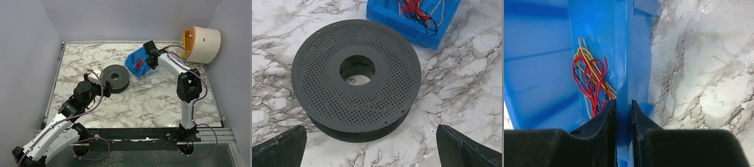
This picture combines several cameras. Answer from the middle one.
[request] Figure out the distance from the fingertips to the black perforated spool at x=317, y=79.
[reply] about 21.2 cm
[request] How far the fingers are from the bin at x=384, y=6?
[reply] about 35.0 cm
